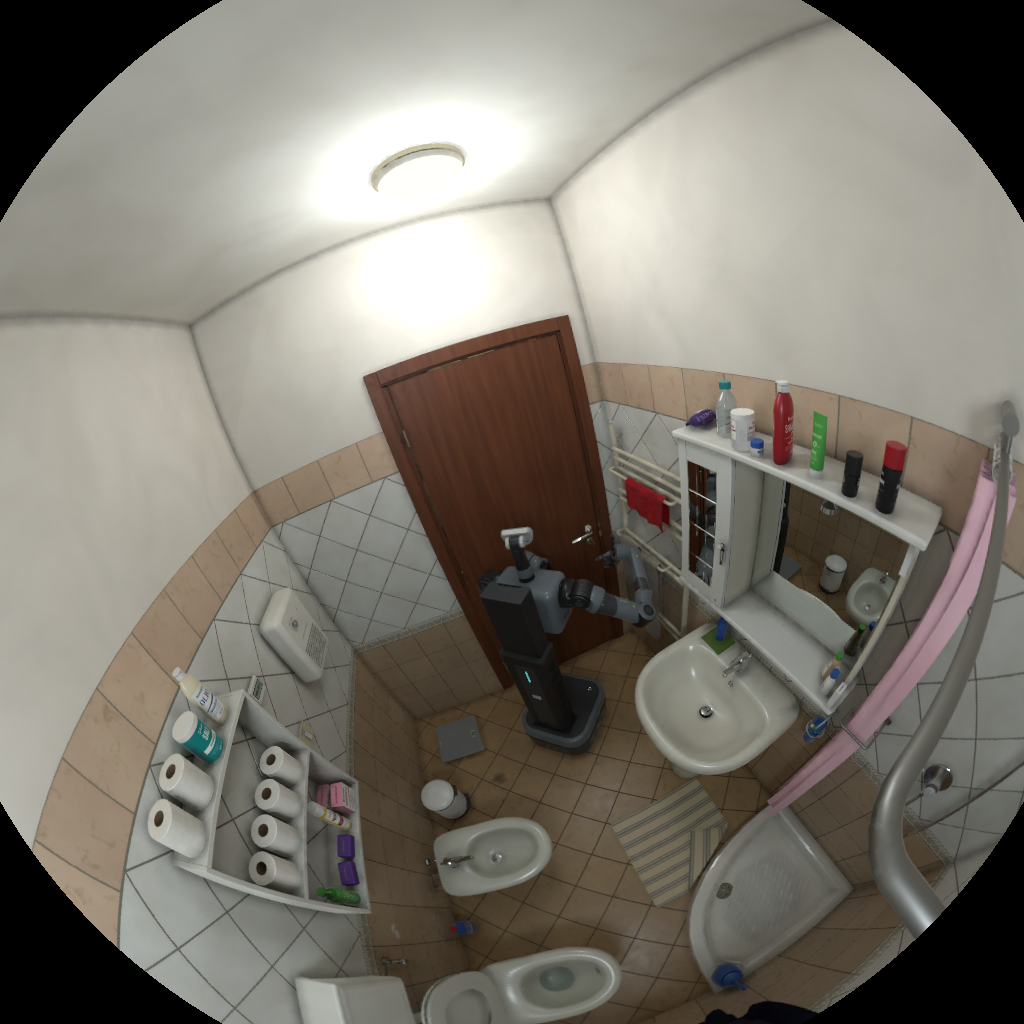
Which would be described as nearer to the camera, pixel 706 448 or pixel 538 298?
pixel 706 448

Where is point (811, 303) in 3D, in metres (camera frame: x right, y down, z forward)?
(0.686, -0.477, 0.503)

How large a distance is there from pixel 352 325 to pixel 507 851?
2.49 m

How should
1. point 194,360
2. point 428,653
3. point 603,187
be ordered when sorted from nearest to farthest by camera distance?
point 603,187
point 194,360
point 428,653

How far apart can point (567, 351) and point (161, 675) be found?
1.94 meters

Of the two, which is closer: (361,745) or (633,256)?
(633,256)

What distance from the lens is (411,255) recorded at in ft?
3.91

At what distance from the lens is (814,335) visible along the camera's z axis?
1.769 ft

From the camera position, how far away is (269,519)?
1441 mm

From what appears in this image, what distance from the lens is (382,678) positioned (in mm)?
2003

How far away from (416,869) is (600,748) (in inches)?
49.46

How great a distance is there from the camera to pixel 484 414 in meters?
1.57

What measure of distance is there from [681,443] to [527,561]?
0.74m

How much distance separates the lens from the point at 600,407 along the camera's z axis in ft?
5.63

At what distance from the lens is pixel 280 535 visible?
148.8 centimetres

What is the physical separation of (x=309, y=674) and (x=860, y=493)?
72.39 inches

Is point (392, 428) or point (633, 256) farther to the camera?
point (392, 428)

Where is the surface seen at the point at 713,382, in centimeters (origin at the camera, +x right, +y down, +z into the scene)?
(64.2, -41.3, 95.2)

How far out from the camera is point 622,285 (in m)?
1.14

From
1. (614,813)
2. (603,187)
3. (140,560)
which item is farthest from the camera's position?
(614,813)

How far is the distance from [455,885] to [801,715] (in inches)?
63.55

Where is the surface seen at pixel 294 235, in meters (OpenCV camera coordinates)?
(-0.770, -0.979, 0.814)

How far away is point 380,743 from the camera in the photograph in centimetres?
156.4
